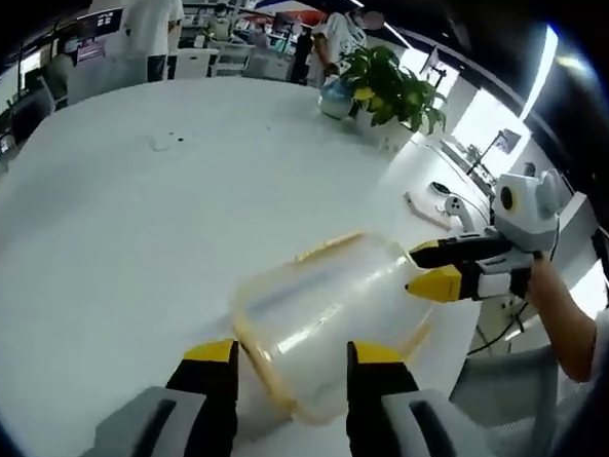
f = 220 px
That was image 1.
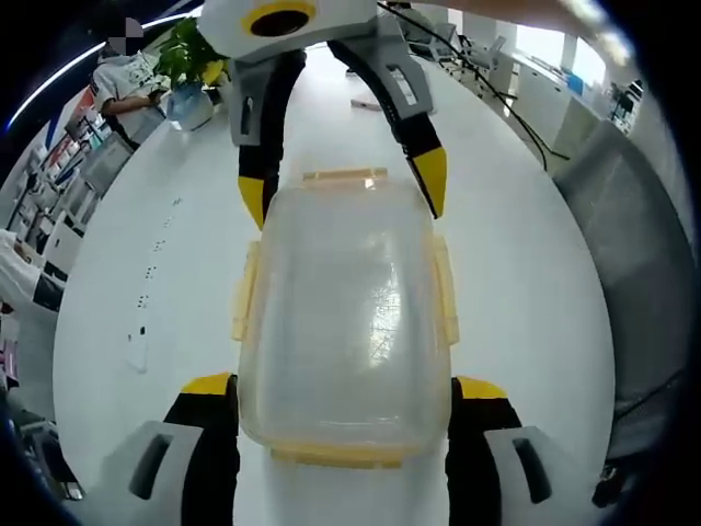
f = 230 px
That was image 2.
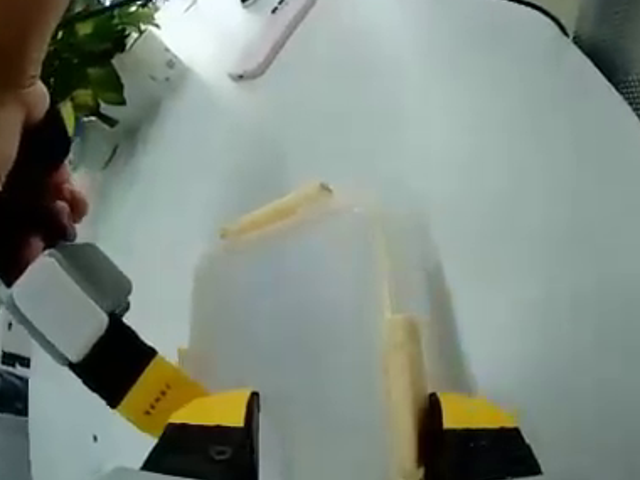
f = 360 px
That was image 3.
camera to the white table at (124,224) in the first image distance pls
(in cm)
19.1 centimetres
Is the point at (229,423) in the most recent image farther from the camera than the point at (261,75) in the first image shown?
Nope
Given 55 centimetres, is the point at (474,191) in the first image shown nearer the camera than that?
Nope
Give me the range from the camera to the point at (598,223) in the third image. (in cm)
13.6 centimetres
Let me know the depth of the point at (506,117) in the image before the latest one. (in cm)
172.6 centimetres
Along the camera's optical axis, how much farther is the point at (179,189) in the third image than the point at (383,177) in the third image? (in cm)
16.3 centimetres
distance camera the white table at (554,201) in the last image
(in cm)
15.4 centimetres
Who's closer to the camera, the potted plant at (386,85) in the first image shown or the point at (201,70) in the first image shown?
The potted plant at (386,85) in the first image shown
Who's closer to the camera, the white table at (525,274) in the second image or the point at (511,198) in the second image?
The white table at (525,274) in the second image
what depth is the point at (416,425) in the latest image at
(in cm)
9.2 centimetres
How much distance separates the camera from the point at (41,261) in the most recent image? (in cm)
8.2 centimetres
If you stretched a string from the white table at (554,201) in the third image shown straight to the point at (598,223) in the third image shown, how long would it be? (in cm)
2.7 centimetres
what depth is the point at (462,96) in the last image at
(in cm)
20.9 centimetres
